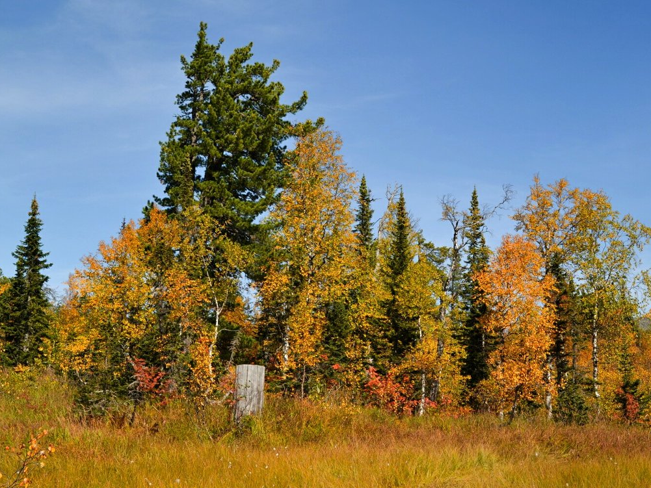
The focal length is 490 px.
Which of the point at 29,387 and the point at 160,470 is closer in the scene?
the point at 160,470

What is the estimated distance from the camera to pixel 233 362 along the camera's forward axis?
25447mm

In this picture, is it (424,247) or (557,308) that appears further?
(424,247)

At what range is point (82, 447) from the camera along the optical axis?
8.64 metres

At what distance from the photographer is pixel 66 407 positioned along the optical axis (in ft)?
50.6

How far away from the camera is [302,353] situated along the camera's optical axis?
66.1 ft

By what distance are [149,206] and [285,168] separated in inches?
307

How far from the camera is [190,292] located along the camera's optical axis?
2025 cm

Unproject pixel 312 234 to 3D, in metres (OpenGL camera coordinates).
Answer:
(-0.55, 0.42, -21.42)

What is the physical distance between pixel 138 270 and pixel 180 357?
7.23 metres

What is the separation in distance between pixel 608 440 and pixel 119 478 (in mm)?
10939

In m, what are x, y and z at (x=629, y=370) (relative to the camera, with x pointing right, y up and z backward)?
(21.75, -9.04, -34.63)

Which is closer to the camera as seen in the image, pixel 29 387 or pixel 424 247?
pixel 29 387

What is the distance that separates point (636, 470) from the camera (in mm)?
8026

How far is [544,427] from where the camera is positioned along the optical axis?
12720 mm

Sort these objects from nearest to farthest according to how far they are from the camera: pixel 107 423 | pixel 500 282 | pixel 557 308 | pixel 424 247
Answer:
pixel 107 423, pixel 500 282, pixel 557 308, pixel 424 247

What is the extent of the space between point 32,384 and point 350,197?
54.2ft

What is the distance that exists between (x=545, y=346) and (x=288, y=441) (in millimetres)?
16271

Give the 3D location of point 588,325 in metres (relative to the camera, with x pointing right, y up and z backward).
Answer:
(15.74, -4.90, -28.98)

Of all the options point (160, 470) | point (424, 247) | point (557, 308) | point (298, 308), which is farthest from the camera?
point (424, 247)

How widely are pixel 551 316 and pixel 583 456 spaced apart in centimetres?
1461

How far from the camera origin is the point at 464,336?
3155 centimetres

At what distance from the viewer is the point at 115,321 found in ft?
74.7
